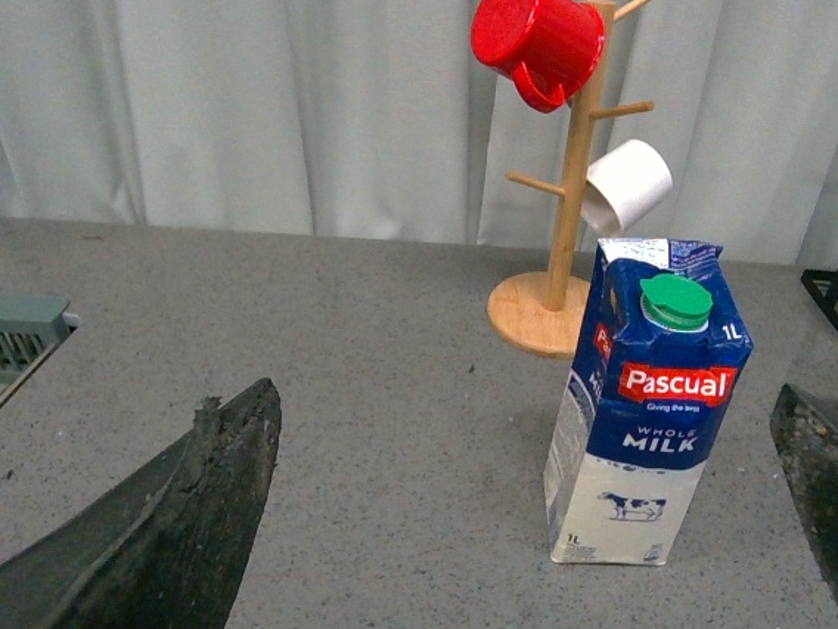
Is `depth(the red mug) - depth(the wooden mug tree)` negative or positive?
A) positive B) negative
B
To set a cup down as far from the green cap at (x=679, y=303) as possible, which side of the image should it go on, right or left?
A) right B) left
B
Does the green cap at (x=679, y=303) need a bigger clear spot on the shelf than the red mug before the robot sets it down?
A) yes B) no
B
A robot ignoring depth compares the image sizes of the wooden mug tree and the red mug. Would it underestimate or overestimate the true size of the wooden mug tree relative to the red mug?
A) underestimate B) overestimate
A
Which way would you flick the green cap at (x=679, y=303), left or right from the camera's view, to widen its gap to the wooden mug tree?
A) right B) left
A
If you stood where the camera is, facing the same way, which way, left or right, would you turn your head to look straight at the white cup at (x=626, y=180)?
A) left B) right
B
